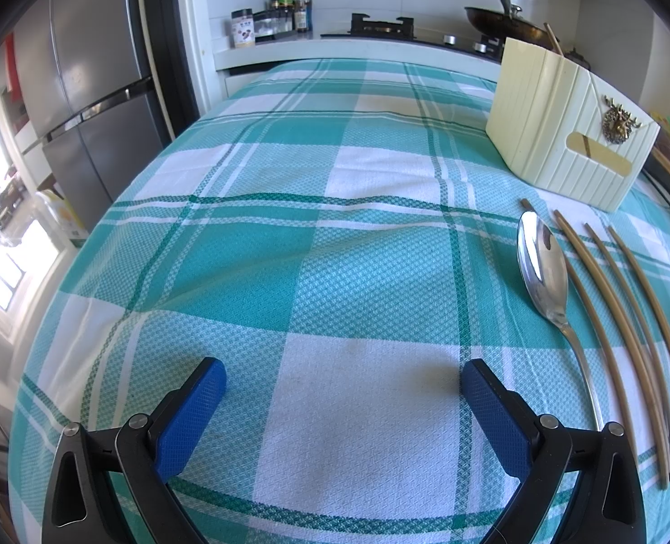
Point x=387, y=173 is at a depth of 19.3 centimeters.
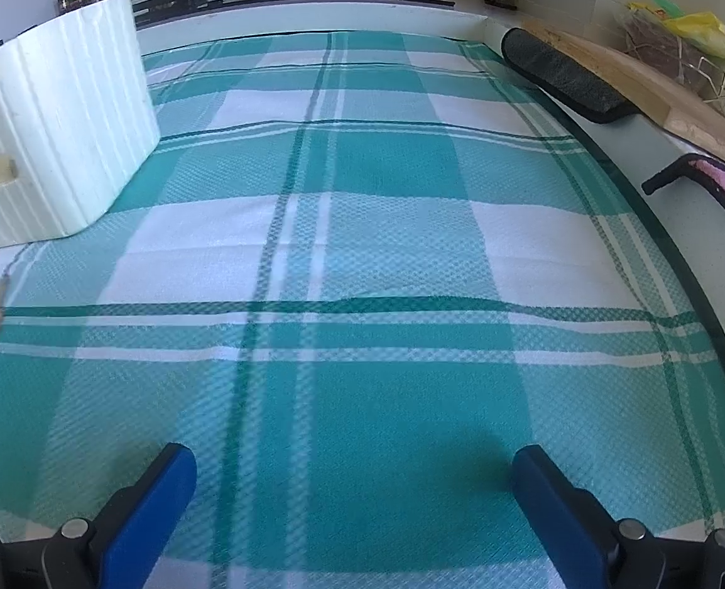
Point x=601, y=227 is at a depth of 19.0 centimeters.
